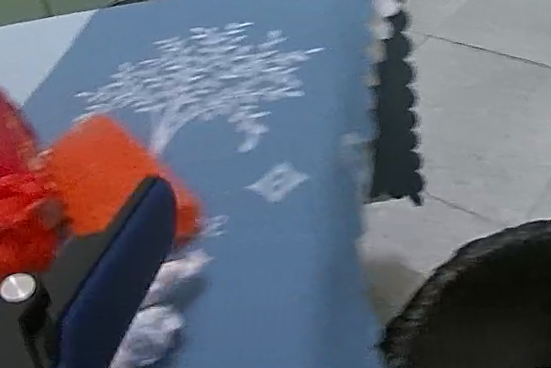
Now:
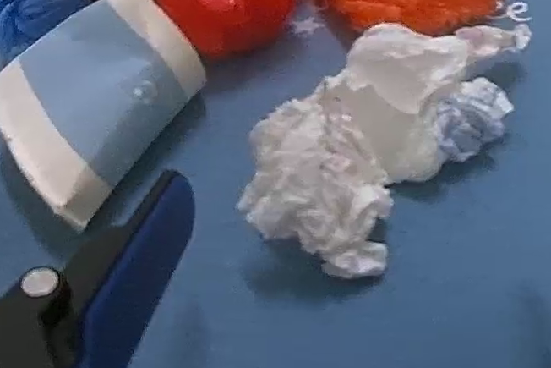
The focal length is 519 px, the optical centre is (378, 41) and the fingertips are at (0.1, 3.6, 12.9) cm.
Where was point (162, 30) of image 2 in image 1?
out of view
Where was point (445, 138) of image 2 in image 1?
[130, 352]
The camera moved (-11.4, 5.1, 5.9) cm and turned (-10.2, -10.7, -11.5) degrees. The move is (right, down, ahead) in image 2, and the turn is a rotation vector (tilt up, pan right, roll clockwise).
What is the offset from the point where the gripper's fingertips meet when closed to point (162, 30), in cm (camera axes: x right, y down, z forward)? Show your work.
Same point in image 1: out of view, so can't triangulate
Estimated depth ≈ 16.6 cm
Right of the camera ≈ -7.4 cm
Down from the camera ≈ -0.4 cm
From the fingertips = (right, down, depth) - fingertips = (-7.4, -0.4, 16.6) - (0.1, 3.6, 12.9) = (-7.5, -4.0, 3.7) cm
Is that point where the fingertips would close? no
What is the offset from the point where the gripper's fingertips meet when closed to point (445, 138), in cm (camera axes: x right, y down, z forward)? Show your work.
Same point in image 1: (130, 352)
Lens distortion: too large to triangulate
Estimated depth ≈ 15.5 cm
Right of the camera = (x - centre x) × depth / focal length = (445 - 378) × 15.5 / 519 = 2.0 cm
Down from the camera = (y - centre y) × depth / focal length = (138 - 41) × 15.5 / 519 = 2.9 cm
From the fingertips = (right, down, depth) - fingertips = (2.0, 2.9, 15.5) - (0.1, 3.6, 12.9) = (1.9, -0.7, 2.6) cm
Is that point where the fingertips would close? no
